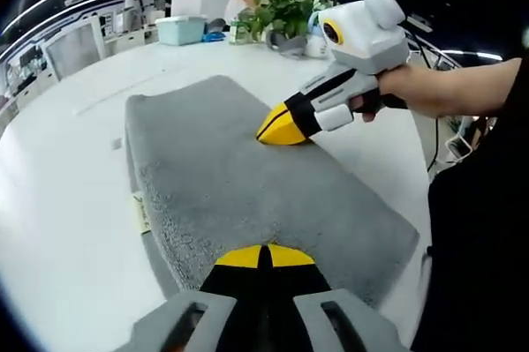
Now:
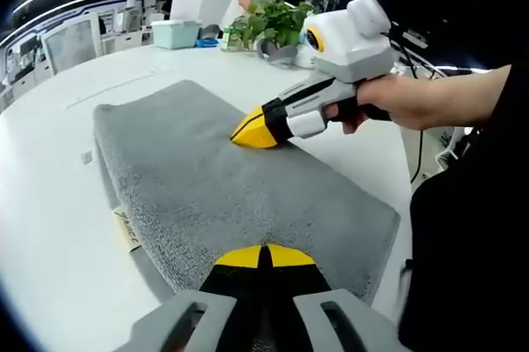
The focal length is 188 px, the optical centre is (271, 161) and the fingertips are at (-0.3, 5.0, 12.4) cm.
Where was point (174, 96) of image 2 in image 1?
[205, 90]
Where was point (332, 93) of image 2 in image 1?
[356, 86]
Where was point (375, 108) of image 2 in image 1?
[394, 98]
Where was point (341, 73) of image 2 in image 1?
[363, 66]
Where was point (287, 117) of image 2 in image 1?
[315, 112]
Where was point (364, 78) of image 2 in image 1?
[385, 70]
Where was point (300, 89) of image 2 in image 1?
[322, 82]
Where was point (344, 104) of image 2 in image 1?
[368, 95]
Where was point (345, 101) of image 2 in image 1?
[369, 93]
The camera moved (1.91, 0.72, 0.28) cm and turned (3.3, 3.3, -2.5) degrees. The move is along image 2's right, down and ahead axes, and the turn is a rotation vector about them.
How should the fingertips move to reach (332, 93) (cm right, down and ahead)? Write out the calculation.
Same point in image 1: (356, 86)
Lens distortion: too large to triangulate
Depth by eye ≈ 15.2 cm
Right of the camera ≈ 5.4 cm
Down from the camera ≈ -5.9 cm
Offset = (right, down, depth) - fingertips = (5.4, -5.9, 15.2) - (-0.3, 5.0, 12.4) = (5.7, -10.9, 2.8) cm
Between the fingers? no
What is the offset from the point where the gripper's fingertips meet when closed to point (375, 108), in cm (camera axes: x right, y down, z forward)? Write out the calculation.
Same point in image 1: (394, 98)
Lens distortion: too large to triangulate
Depth by eye ≈ 17.1 cm
Right of the camera ≈ 11.1 cm
Down from the camera ≈ -5.5 cm
Offset = (right, down, depth) - fingertips = (11.1, -5.5, 17.1) - (-0.3, 5.0, 12.4) = (11.4, -10.5, 4.7) cm
Between the fingers? no
